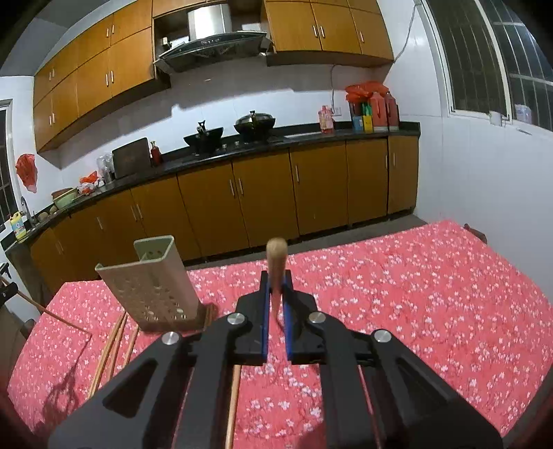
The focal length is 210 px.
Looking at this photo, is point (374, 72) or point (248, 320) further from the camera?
point (374, 72)

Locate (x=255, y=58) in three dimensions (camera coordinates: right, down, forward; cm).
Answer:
(-17.8, -147.5, 144.6)

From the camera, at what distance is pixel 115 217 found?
4.134ft

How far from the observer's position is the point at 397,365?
4.8cm

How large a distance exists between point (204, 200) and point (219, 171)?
218 millimetres

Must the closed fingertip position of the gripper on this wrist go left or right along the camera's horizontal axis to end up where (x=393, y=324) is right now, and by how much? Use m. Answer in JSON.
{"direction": "right", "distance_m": 0.166}

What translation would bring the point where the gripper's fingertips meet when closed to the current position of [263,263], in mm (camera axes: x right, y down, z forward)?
(-26, 41, 300)

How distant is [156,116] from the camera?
1.506m

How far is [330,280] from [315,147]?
1.156m

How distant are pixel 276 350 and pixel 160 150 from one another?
6.334ft

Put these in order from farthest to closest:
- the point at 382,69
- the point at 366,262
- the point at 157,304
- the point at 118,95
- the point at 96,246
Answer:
the point at 382,69, the point at 96,246, the point at 118,95, the point at 366,262, the point at 157,304

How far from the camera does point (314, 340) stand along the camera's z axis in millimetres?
68

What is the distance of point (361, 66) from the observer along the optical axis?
60.39 inches

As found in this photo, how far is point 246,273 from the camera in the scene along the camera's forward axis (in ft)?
1.336

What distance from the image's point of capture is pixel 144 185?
1222mm

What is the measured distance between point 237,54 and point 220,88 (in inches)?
13.59

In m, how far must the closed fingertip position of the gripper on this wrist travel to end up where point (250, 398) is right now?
0.177

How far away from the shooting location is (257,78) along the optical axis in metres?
1.532

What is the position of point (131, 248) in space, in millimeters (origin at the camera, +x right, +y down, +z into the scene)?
(-1129, 178, 1388)

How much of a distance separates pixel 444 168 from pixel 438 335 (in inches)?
62.72

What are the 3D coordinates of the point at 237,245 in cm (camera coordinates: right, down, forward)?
(-27.9, 14.3, 153.8)

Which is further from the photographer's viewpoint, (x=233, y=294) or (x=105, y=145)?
(x=105, y=145)

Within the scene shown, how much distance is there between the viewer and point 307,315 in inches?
3.06

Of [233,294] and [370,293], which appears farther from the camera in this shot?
[233,294]

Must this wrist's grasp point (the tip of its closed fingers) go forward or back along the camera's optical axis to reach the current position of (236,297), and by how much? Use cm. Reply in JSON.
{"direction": "forward", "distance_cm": 22.2}

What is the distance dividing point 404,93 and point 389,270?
1852 mm

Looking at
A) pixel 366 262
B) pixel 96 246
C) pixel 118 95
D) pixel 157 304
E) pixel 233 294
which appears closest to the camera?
pixel 157 304
